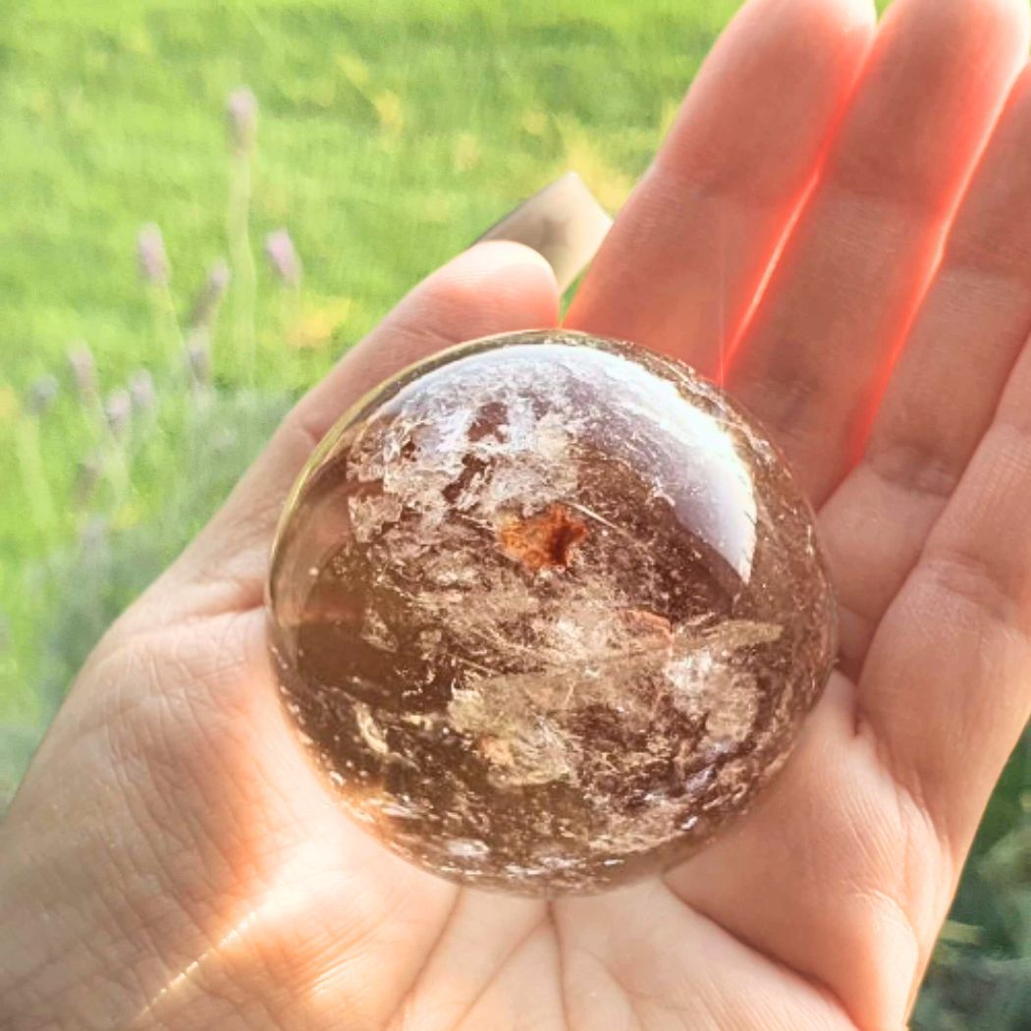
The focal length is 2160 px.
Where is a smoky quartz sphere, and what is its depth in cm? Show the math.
Position in the image: (549, 611)
Edge pixels: (272, 647), (825, 573)
Size in pixels = sqrt((825 - 272)^2 + (647 - 573)^2) = 558 px
Actual size: about 6.1 cm
Distance = focal length * actual size / size in pixels = 2160 * 6.1 / 558 = 23.6 cm
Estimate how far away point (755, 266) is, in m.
0.32
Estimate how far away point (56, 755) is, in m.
0.29
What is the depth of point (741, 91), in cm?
31.2
